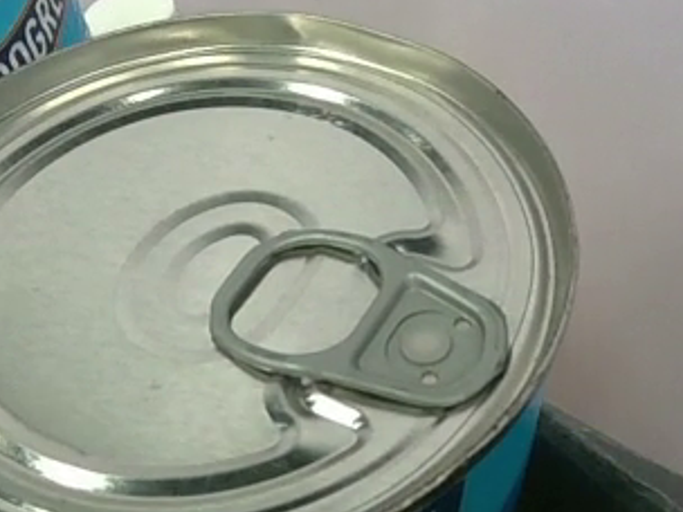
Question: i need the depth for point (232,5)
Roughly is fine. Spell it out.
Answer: thirty-six centimetres

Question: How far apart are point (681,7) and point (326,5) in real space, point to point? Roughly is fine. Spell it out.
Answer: thirteen centimetres

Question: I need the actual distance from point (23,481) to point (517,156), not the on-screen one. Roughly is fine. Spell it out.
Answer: seven centimetres

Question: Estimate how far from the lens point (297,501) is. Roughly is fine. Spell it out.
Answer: eight centimetres

